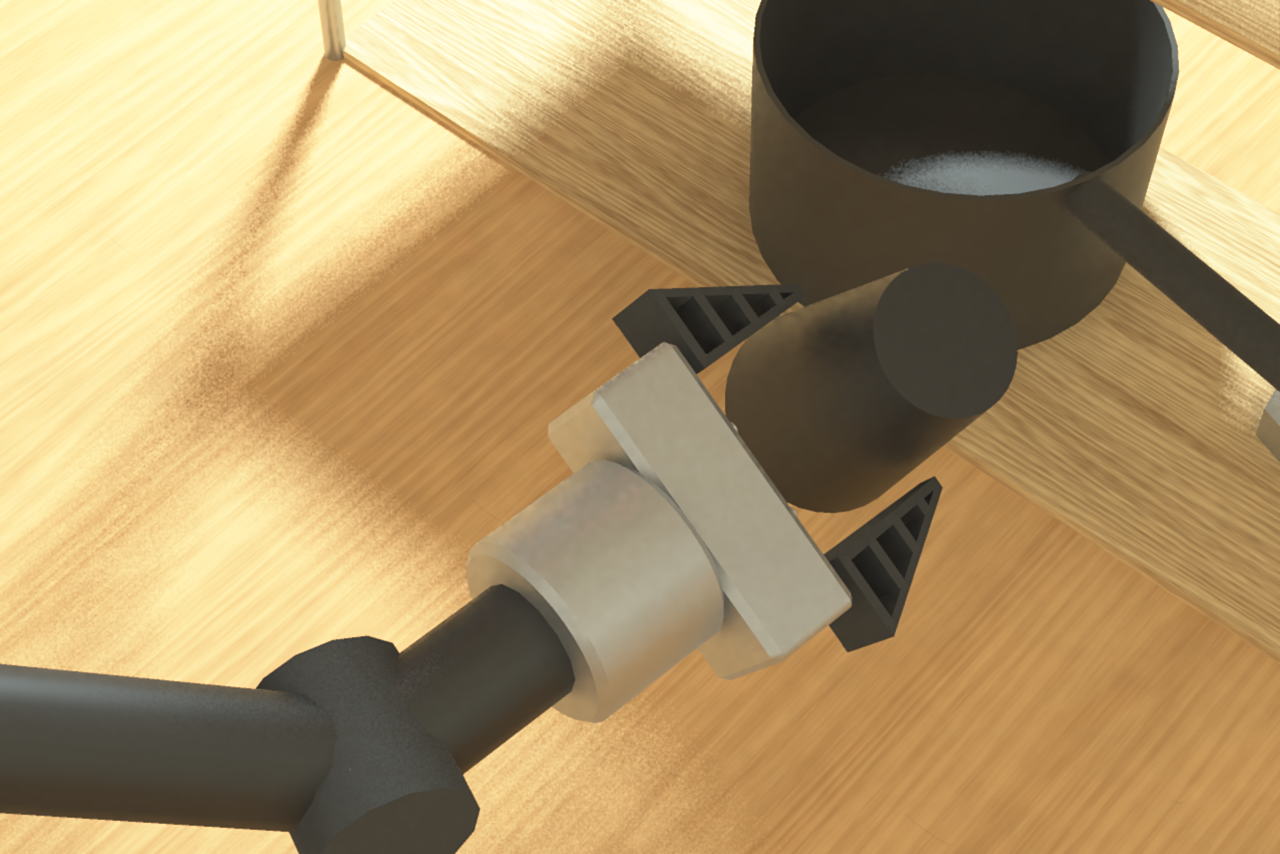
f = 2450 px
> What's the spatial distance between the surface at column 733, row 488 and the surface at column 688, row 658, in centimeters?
31 cm
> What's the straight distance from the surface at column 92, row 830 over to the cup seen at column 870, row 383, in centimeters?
43 cm
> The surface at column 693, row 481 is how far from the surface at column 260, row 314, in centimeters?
47 cm
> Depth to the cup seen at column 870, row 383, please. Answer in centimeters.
80 cm
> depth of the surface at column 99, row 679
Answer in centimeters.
70 cm
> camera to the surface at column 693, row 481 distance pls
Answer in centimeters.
79 cm
